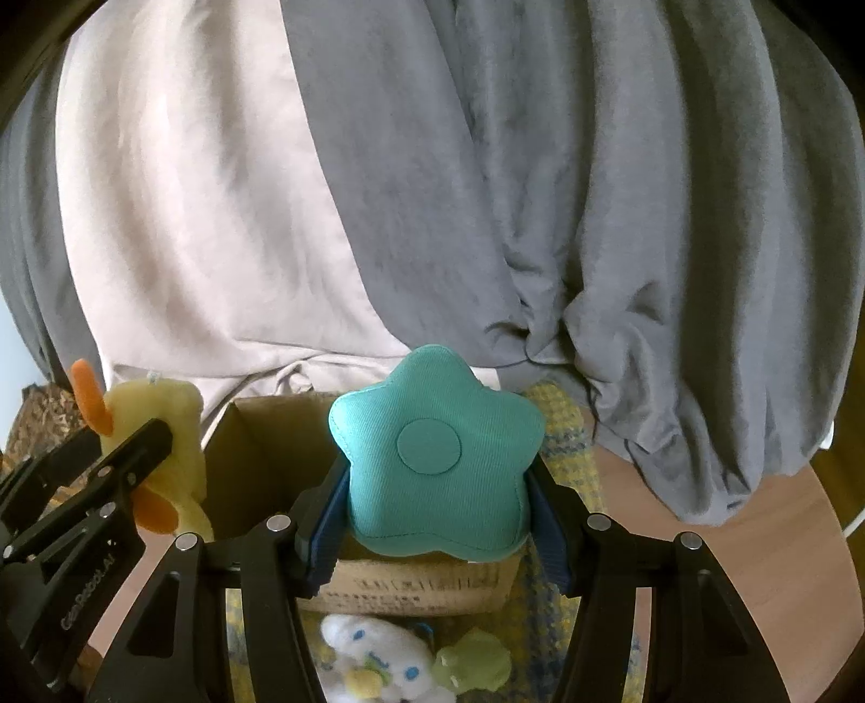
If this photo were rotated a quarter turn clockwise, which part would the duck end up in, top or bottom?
top
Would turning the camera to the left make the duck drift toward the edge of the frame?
no
